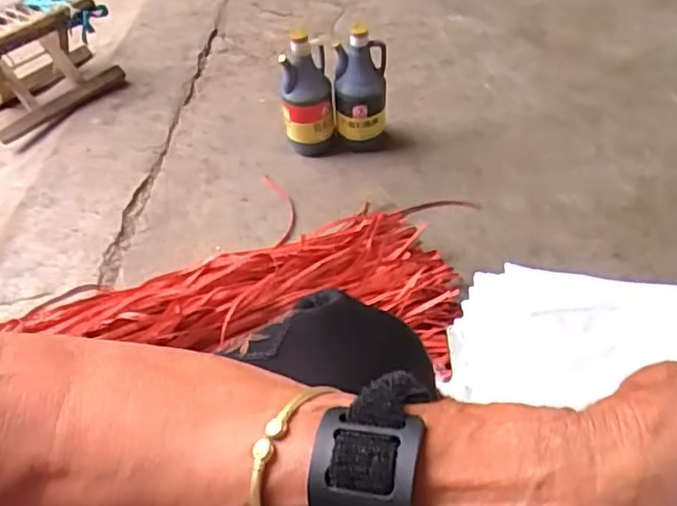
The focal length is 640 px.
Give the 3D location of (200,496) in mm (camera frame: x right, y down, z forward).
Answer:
(-46, 81, 213)

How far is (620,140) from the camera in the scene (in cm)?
110.2

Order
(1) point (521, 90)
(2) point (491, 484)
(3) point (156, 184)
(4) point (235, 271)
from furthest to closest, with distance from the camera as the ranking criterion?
(1) point (521, 90)
(3) point (156, 184)
(4) point (235, 271)
(2) point (491, 484)

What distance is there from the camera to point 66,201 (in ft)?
3.399

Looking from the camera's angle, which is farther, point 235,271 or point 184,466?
point 235,271

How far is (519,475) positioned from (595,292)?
30.1 centimetres

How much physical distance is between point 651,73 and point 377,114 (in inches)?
23.94

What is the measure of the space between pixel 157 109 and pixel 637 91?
898 mm

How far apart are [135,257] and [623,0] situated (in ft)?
4.329

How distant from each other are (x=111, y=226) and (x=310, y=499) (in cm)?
84.8

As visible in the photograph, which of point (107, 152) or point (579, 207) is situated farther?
point (107, 152)

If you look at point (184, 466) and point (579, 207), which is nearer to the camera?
point (184, 466)

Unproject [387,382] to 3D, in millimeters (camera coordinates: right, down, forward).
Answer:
(17, 45, 221)

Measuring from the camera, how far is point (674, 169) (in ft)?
3.555

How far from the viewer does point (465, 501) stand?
0.197 m

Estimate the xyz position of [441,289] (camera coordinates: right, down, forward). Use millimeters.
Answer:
(131, 46, 816)

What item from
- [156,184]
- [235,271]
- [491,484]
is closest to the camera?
[491,484]

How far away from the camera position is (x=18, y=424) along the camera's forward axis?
224mm

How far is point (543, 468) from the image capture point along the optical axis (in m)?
0.193

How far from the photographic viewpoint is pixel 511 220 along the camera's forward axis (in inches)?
41.23

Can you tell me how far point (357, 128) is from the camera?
1.046m

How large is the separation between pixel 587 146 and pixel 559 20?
0.572 m

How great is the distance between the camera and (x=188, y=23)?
151.3cm
